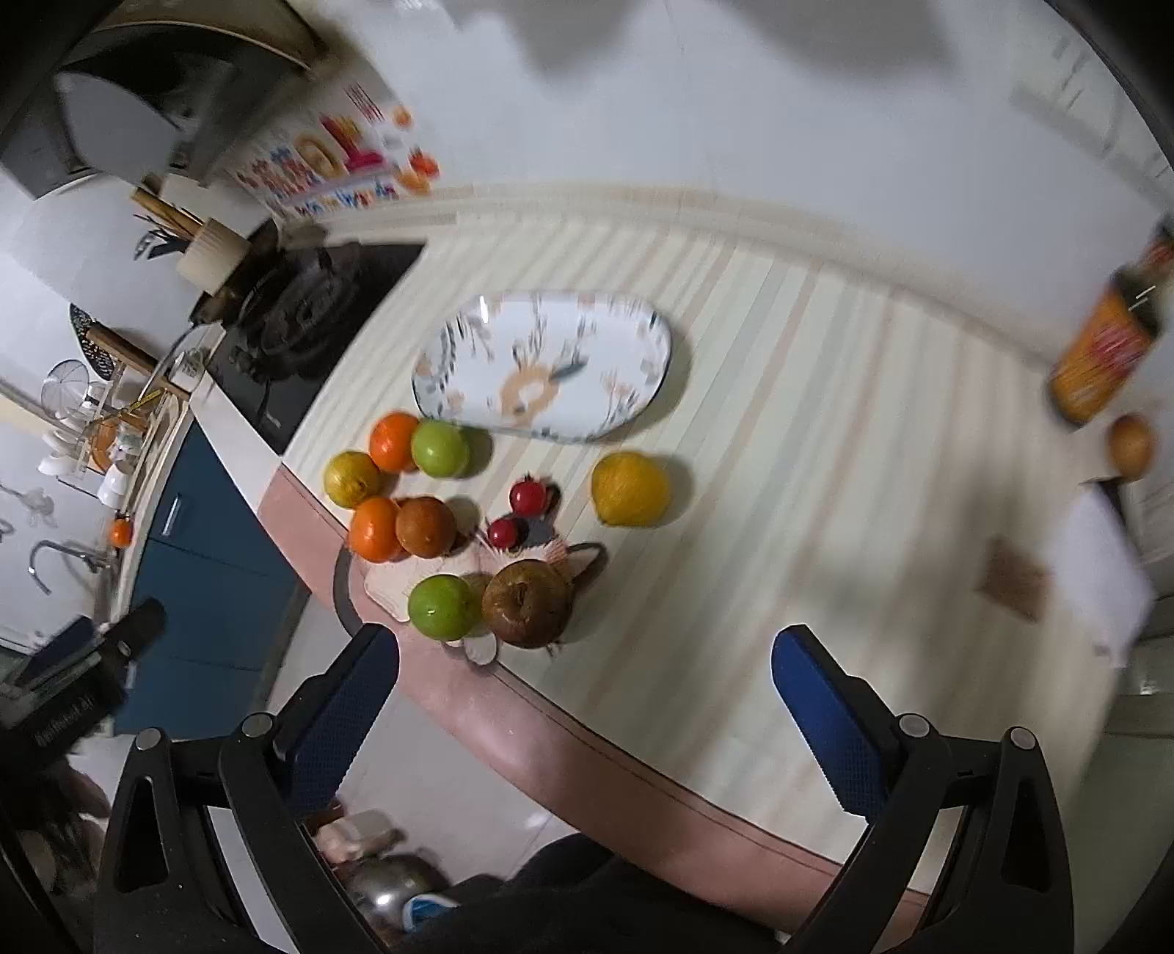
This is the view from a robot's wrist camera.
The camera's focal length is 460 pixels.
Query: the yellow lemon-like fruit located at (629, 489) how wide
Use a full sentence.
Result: The yellow lemon-like fruit located at (629, 489) is roughly 62 mm across.
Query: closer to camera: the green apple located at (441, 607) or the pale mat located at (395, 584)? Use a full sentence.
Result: When the green apple located at (441, 607) and the pale mat located at (395, 584) are compared by distance to the camera, the closer is the green apple.
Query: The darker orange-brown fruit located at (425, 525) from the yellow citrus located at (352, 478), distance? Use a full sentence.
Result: The Euclidean distance from the darker orange-brown fruit located at (425, 525) to the yellow citrus located at (352, 478) measures 117 mm.
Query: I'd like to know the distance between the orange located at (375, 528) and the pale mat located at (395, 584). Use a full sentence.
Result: The Euclidean distance from the orange located at (375, 528) to the pale mat located at (395, 584) measures 63 mm.
